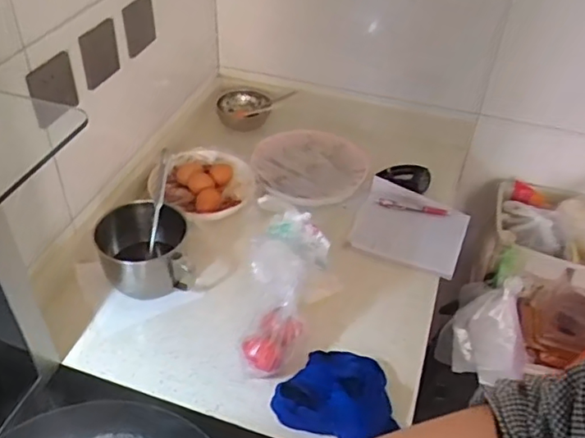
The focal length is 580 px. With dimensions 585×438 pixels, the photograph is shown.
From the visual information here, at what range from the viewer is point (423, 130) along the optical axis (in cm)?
129.6

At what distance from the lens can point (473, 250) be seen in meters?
1.402

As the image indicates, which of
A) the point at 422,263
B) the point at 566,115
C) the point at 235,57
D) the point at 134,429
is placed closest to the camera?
the point at 134,429

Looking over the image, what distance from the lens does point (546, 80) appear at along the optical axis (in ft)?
4.021

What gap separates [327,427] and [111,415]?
0.284 meters

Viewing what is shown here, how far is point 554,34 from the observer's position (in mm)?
1182

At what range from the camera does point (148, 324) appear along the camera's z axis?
897mm

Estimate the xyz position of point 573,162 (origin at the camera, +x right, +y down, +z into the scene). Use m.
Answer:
(0.605, -0.121, 1.285)

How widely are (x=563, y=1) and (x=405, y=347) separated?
2.383ft

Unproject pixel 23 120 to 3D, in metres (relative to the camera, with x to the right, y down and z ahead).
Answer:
(-0.379, -0.138, 0.805)

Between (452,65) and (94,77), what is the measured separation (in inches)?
35.09

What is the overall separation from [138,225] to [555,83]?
882mm

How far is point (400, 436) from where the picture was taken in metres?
0.499

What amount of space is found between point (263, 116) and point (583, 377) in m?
0.960

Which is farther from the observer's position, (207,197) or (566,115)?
(566,115)

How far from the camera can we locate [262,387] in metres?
0.823

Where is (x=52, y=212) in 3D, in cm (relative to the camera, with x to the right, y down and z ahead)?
(-38.6, -1.1, 91.9)

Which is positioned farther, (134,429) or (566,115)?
(566,115)

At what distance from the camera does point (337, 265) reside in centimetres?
96.5

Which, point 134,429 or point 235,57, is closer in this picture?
point 134,429

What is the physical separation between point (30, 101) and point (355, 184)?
58.3cm

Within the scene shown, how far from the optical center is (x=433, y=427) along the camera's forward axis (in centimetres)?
49.3

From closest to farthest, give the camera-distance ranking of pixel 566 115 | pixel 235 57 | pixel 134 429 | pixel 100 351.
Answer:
pixel 134 429 < pixel 100 351 < pixel 566 115 < pixel 235 57
